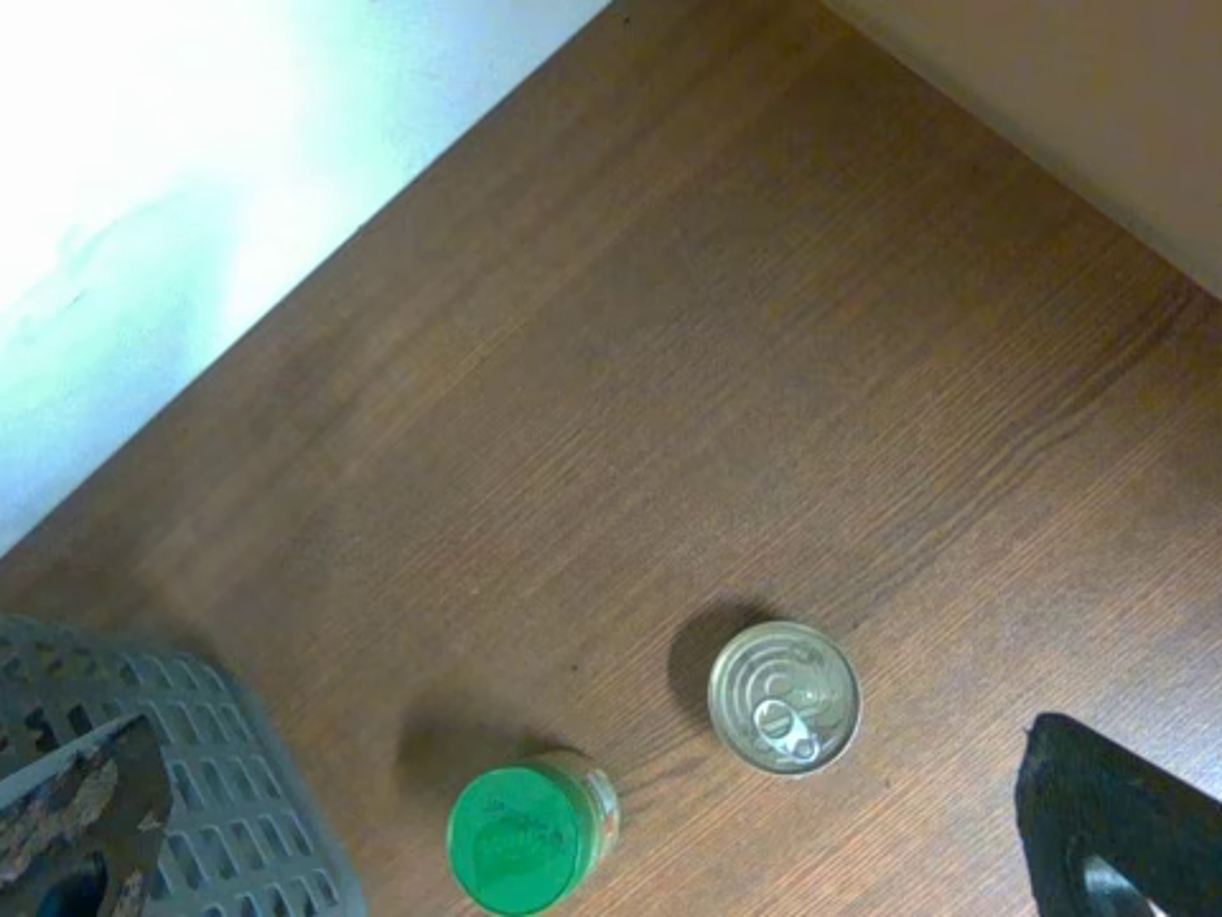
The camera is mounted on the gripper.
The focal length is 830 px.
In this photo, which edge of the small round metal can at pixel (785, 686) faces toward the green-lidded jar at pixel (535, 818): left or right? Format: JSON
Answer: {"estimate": "left"}
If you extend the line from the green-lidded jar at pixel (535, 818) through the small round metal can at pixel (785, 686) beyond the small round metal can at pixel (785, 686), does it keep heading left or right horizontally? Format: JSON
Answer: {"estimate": "right"}
